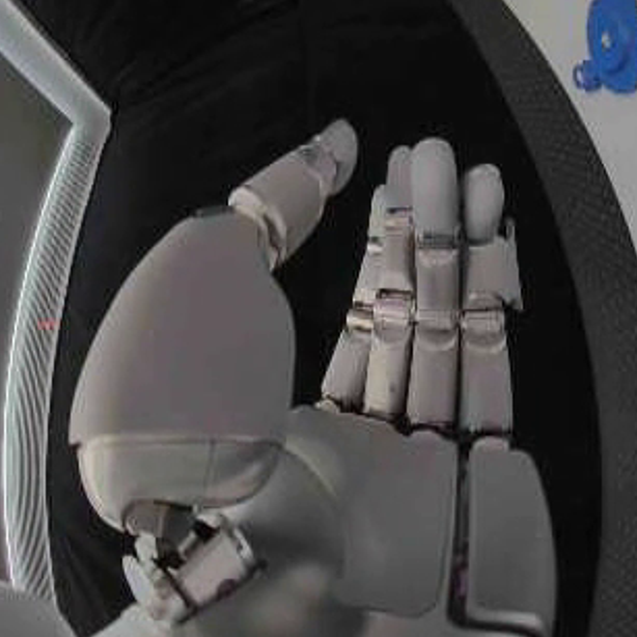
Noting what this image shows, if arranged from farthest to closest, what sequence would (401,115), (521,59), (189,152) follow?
1. (189,152)
2. (401,115)
3. (521,59)

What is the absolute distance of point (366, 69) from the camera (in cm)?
69.9

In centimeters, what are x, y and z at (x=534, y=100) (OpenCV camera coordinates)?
(25.2, -18.2, 22.1)

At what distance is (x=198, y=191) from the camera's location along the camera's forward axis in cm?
83.5

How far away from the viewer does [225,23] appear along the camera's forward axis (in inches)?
35.62

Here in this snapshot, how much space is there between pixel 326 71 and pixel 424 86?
12.60 inches

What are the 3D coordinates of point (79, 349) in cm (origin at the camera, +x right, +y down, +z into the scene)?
(-102.4, 16.2, 96.1)

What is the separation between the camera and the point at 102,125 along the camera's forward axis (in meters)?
1.048

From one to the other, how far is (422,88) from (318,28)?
0.463m

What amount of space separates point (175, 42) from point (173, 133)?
501 mm

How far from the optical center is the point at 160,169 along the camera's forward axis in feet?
3.005

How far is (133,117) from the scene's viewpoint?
105.4cm

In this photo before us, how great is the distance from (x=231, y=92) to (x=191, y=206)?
391mm

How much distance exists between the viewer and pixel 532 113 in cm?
23.4

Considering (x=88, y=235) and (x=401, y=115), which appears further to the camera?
(x=88, y=235)

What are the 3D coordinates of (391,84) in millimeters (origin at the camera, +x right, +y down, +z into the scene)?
(218, -529, 667)

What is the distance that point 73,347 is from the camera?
0.982 meters

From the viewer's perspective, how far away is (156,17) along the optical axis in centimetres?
82.8

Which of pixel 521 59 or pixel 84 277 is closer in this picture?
pixel 521 59

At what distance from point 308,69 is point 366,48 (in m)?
0.203

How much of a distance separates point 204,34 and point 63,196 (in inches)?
36.99

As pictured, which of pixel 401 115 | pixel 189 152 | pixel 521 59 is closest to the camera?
pixel 521 59

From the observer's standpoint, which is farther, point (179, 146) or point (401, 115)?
point (179, 146)
